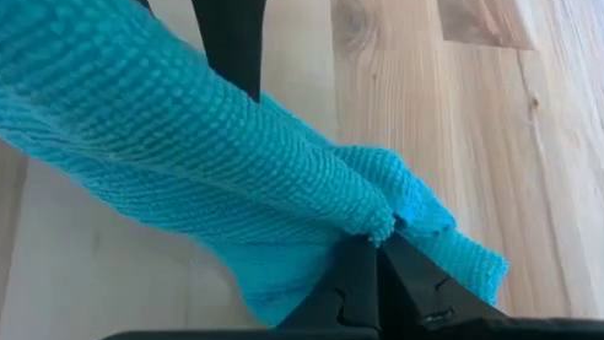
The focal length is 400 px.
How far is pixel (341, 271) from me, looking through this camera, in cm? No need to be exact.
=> 8 centimetres
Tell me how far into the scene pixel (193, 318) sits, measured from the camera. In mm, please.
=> 105 millimetres
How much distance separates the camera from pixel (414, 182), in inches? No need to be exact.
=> 4 inches
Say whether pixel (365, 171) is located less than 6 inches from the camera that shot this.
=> yes
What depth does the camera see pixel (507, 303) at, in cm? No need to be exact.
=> 12 centimetres
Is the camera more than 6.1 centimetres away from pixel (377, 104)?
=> yes
